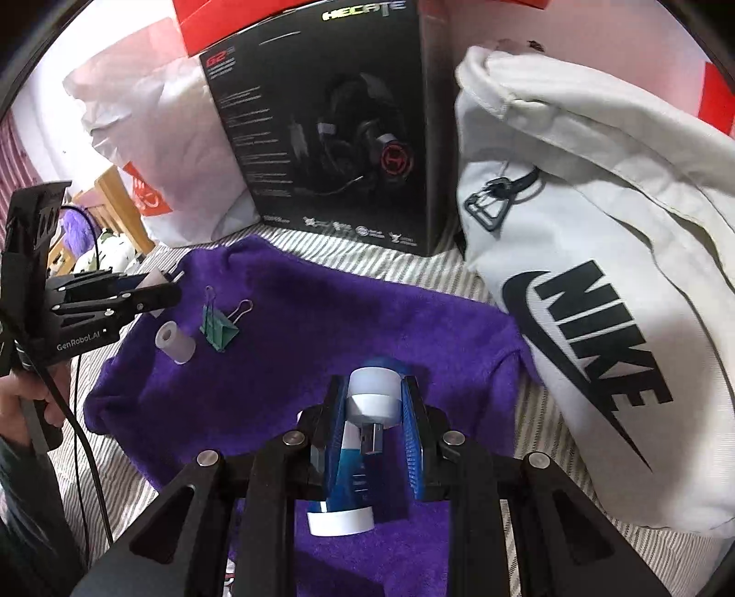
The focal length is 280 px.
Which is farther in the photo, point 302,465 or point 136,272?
point 136,272

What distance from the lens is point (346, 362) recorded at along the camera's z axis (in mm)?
202

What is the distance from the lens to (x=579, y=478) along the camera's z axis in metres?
0.130

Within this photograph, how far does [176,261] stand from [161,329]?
0.167 m

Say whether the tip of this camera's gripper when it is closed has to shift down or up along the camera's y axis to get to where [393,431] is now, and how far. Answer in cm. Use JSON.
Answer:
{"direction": "down", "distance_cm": 4.0}

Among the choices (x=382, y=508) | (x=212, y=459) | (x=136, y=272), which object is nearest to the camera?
(x=212, y=459)

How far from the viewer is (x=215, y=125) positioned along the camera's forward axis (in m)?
0.218

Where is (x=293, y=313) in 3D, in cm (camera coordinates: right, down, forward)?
(-6.7, 0.1, 23.1)

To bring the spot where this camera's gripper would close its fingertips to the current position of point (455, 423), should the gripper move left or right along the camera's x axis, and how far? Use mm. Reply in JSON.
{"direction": "right", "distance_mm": 51}

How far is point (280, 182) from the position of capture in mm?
254

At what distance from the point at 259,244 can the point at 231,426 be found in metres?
0.168

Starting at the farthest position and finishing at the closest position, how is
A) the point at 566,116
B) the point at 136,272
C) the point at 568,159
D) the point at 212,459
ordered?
1. the point at 136,272
2. the point at 568,159
3. the point at 566,116
4. the point at 212,459

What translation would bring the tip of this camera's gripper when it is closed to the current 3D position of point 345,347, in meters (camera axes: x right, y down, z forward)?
(-0.022, -0.010, 0.079)

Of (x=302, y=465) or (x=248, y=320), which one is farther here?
(x=248, y=320)

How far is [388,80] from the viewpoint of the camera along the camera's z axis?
0.453 ft

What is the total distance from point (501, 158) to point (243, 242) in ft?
0.774

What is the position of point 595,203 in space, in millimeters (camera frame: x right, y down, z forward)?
(122, -60, 111)

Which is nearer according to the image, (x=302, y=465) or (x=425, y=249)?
(x=302, y=465)

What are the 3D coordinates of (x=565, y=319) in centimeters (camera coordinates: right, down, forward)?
(10.2, 0.4, 12.6)

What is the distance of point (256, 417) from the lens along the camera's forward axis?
185 millimetres

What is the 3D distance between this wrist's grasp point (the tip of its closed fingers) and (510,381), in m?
0.081

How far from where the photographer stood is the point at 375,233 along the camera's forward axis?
10.39 inches

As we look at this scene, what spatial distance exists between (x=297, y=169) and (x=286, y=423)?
0.713ft

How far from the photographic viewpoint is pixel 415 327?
197 millimetres

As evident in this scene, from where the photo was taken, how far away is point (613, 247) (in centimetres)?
10.0

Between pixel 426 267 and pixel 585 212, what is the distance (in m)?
0.156

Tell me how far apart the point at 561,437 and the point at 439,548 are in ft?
0.362
